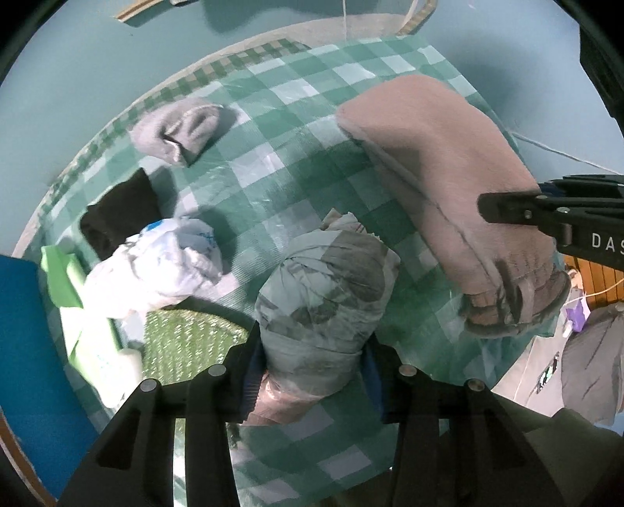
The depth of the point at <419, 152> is 14 cm.
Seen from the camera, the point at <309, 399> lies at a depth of 9 cm.
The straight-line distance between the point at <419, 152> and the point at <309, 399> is 16 cm.
